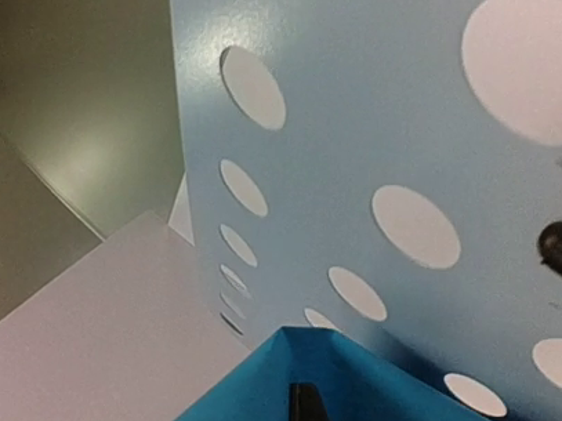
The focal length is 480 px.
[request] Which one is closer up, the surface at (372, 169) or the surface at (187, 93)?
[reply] The surface at (372, 169).
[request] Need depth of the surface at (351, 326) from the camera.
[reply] 14.3 centimeters.
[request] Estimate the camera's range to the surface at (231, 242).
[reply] 17.4 centimeters.
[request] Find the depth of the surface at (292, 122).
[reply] 9.1 centimeters.
